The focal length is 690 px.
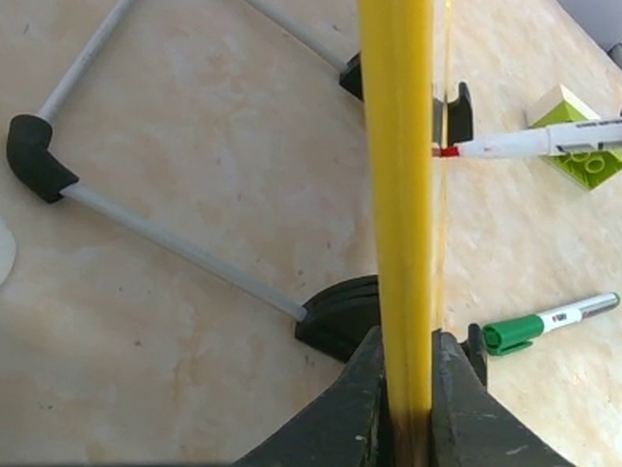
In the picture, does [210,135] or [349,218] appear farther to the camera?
[349,218]

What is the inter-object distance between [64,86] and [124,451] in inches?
4.52

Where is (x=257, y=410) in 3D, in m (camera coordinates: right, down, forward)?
(-0.015, 0.053, 0.206)

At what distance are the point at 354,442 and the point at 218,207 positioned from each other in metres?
0.163

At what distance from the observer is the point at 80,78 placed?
23.5 cm

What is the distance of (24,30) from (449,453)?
0.205 meters

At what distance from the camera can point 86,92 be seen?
235mm

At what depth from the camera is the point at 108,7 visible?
0.264 meters

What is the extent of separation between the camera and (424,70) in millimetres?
65

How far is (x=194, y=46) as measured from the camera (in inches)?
11.06

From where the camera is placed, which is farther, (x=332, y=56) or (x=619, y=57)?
(x=619, y=57)

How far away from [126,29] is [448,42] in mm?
239

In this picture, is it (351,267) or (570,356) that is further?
(570,356)

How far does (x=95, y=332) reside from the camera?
0.624ft

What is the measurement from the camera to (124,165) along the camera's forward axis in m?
0.227

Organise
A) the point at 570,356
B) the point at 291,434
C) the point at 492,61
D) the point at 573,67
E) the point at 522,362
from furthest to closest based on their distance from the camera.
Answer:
the point at 573,67 > the point at 492,61 > the point at 570,356 > the point at 522,362 > the point at 291,434

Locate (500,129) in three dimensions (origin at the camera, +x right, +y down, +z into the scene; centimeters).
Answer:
(12.0, -6.6, 42.3)

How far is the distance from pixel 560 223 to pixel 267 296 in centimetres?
24.8

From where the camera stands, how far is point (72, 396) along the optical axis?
0.177m

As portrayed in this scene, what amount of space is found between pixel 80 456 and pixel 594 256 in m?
0.339

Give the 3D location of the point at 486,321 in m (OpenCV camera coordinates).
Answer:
(0.080, 0.040, 0.303)

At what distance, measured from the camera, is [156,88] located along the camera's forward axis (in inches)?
10.01

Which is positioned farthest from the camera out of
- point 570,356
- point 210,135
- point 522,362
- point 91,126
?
point 570,356
